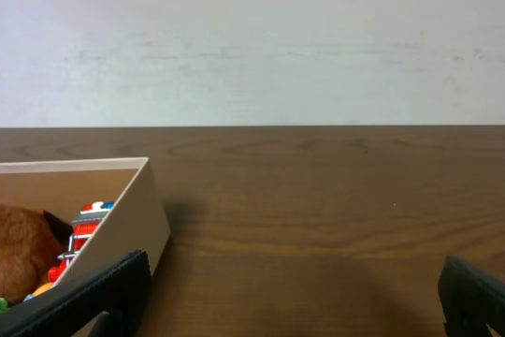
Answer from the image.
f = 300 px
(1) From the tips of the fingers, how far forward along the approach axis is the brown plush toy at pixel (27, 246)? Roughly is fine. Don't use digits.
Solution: One hundred thirty millimetres.
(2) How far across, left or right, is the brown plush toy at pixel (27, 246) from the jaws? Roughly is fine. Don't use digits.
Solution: Two hundred twenty-three millimetres to the left.
